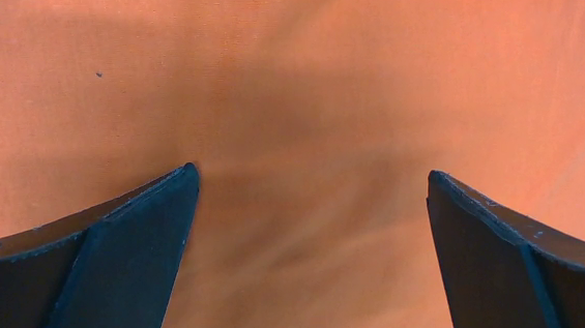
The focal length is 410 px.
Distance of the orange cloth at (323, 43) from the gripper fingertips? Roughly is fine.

6 cm

